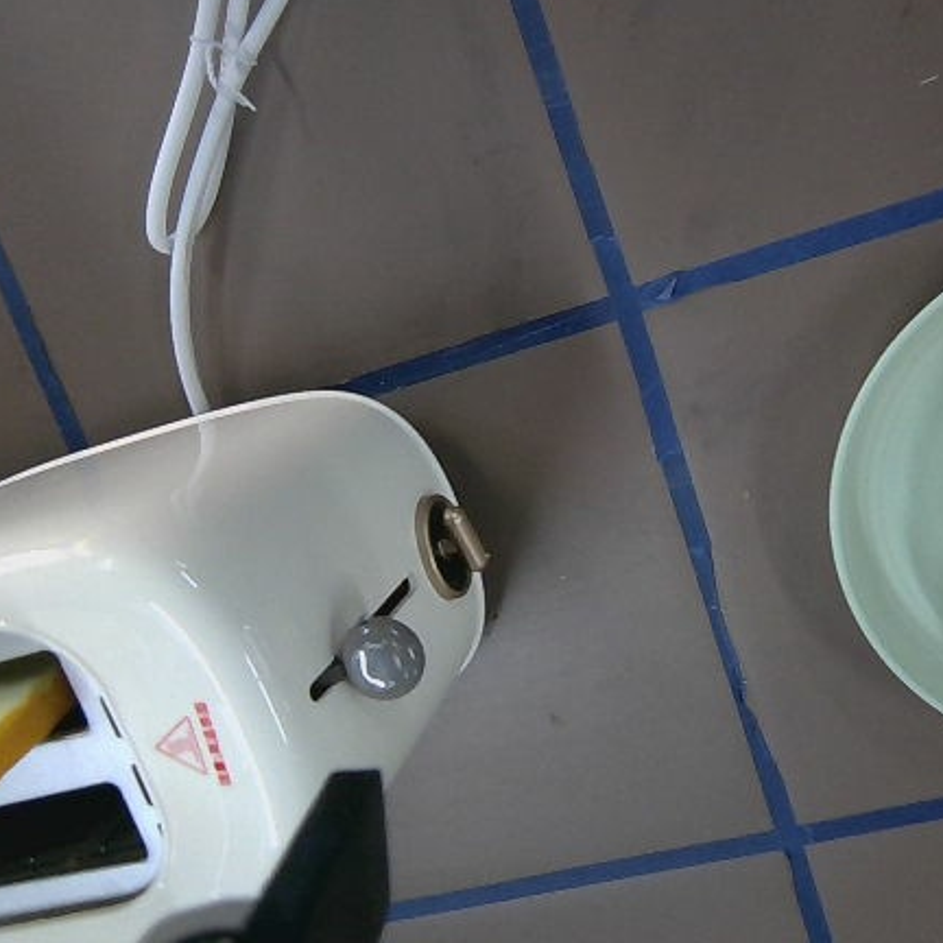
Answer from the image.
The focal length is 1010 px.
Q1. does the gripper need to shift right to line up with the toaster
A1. No

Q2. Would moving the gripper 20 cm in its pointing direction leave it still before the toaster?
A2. No

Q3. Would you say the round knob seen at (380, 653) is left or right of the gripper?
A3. Left

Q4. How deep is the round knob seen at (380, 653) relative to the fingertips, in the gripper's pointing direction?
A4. 12.2 cm

